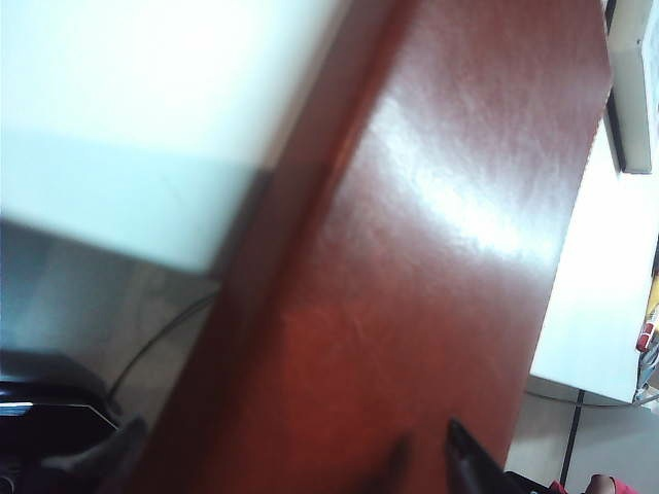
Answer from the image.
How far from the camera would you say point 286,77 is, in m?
I'd estimate 0.092 m.
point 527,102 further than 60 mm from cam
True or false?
True
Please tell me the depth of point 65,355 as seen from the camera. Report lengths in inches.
It's about 28.2 in away.
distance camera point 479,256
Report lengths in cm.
The camera is 12.6 cm from point 479,256.
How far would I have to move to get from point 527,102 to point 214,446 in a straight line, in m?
approx 0.123 m
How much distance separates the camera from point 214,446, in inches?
About 2.6 in.
